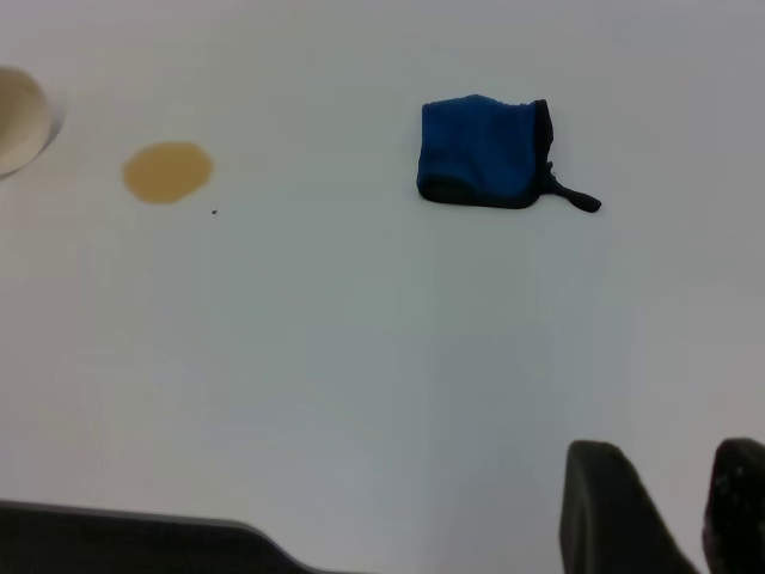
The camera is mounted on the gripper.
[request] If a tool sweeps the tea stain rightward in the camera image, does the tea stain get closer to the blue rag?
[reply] yes
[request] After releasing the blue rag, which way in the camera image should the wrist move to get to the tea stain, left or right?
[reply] left
